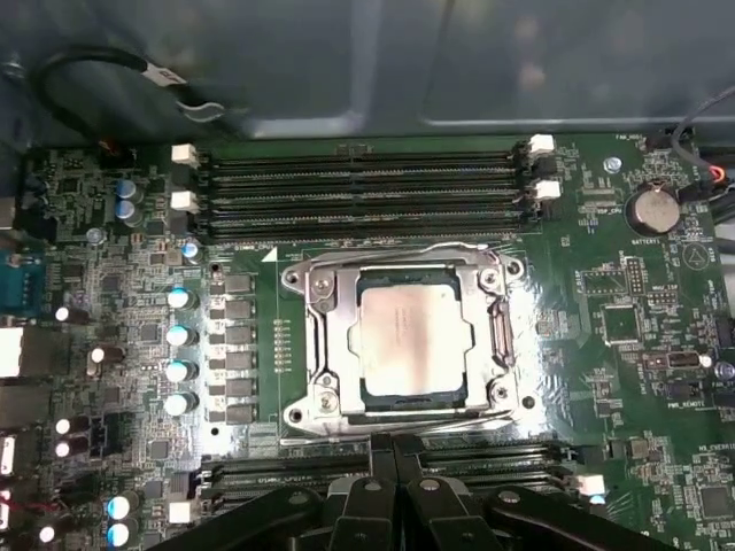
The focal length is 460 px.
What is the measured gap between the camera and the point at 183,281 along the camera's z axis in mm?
188

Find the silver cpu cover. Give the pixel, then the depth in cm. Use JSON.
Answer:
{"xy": [327, 346], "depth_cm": 18.1}

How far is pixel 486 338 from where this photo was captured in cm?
18.4

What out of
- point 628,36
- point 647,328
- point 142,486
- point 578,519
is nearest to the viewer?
point 578,519

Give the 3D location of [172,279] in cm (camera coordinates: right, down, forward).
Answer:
(-7.9, 0.0, 18.8)

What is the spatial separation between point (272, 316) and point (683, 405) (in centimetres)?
17.6

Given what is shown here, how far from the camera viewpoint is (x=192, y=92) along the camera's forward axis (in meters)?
0.173

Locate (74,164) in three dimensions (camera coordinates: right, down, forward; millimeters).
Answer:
(-126, -50, 196)

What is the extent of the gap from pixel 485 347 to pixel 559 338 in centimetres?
3.5

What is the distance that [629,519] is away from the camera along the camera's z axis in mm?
180

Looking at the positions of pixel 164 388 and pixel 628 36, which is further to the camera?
pixel 164 388

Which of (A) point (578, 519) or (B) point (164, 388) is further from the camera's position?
(B) point (164, 388)

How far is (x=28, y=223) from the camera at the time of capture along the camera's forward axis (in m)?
0.173

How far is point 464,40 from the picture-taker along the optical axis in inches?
5.84

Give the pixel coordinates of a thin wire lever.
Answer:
(393, 255)

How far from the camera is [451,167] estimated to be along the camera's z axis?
201 mm

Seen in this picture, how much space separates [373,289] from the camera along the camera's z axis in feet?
0.604

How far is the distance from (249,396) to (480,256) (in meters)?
0.110

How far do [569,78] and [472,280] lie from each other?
3.36 inches
